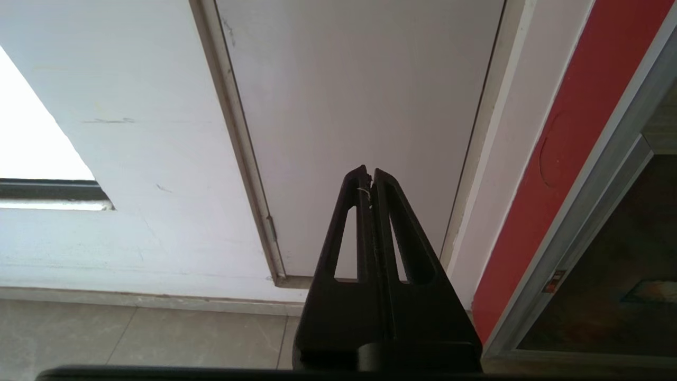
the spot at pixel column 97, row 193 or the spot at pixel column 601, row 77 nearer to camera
the spot at pixel column 601, row 77
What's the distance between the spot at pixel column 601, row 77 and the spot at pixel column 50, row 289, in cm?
167.8cm
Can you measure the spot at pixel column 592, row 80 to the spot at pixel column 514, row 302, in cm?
47.5cm
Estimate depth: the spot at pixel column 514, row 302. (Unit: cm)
75.4cm
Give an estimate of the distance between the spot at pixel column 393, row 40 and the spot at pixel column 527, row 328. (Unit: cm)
72.6cm
